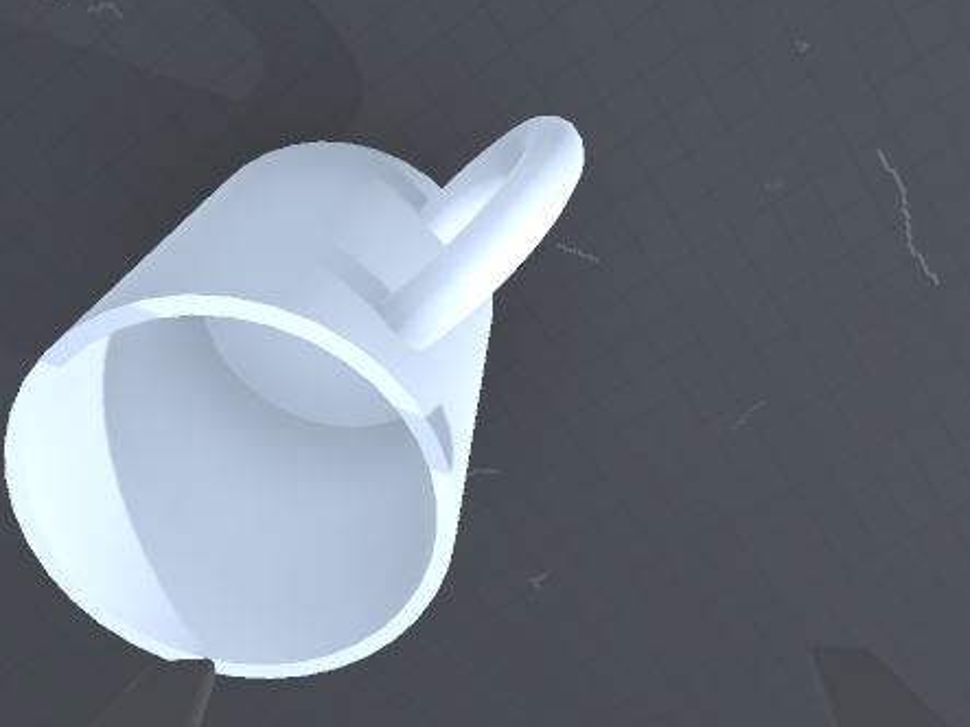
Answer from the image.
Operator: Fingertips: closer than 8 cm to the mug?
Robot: no
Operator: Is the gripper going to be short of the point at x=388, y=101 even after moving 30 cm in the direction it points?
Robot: no
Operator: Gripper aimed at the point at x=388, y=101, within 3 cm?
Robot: no
